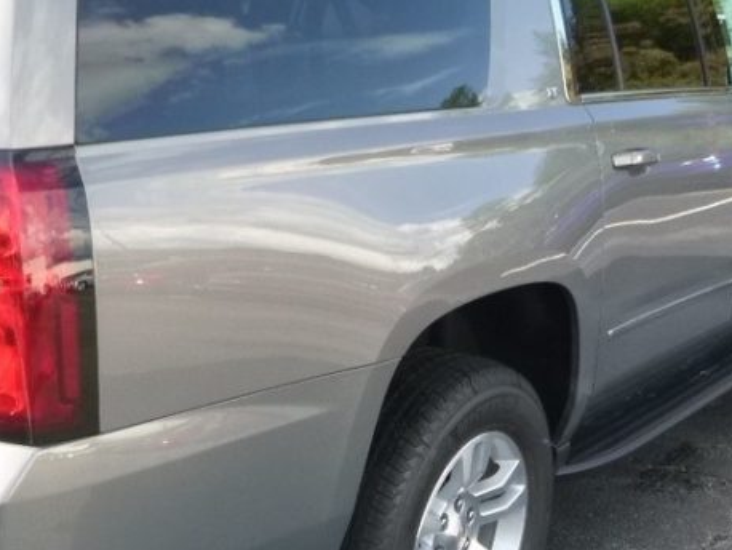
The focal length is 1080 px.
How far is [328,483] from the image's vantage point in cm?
222

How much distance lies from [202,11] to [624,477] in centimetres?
266

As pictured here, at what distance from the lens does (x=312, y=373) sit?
214 cm

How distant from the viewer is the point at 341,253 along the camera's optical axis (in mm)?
2165

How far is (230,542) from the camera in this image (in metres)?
2.05

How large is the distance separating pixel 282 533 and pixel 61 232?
0.78 metres

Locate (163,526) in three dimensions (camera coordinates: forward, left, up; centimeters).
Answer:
(191, 36, -45)

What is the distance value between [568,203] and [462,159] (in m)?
0.47

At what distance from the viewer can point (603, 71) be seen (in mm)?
3171

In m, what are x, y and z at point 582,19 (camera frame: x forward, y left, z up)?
(3.12, -0.61, 0.72)

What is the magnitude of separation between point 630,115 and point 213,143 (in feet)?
5.35

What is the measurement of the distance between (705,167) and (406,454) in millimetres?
1701

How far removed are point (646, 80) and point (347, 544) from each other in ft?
5.90

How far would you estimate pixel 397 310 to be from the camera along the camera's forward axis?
2310 mm

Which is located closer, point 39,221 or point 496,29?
point 39,221

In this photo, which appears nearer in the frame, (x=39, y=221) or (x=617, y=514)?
(x=39, y=221)

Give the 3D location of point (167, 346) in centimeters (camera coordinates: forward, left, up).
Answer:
(186, 35, -12)

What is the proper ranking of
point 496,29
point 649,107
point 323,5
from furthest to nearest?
point 649,107, point 496,29, point 323,5

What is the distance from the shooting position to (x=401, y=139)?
7.80ft

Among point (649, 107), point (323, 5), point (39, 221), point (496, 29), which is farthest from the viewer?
point (649, 107)

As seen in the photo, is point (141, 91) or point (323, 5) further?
point (323, 5)

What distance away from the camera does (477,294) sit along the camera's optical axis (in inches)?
100

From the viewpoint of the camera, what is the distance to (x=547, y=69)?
2.93 meters
